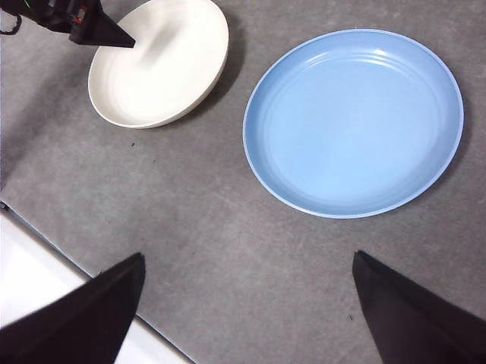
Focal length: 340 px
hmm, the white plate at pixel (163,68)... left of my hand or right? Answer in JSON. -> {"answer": "left"}
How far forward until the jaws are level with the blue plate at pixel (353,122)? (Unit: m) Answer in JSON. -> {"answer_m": 0.234}
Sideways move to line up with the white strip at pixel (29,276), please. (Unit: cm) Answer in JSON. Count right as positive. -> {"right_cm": -26.0}
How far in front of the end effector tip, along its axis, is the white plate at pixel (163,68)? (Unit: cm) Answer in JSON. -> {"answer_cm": 36.0}
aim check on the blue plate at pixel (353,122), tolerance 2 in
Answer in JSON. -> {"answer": false}
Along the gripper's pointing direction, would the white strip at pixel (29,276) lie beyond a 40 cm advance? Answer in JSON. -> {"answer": false}
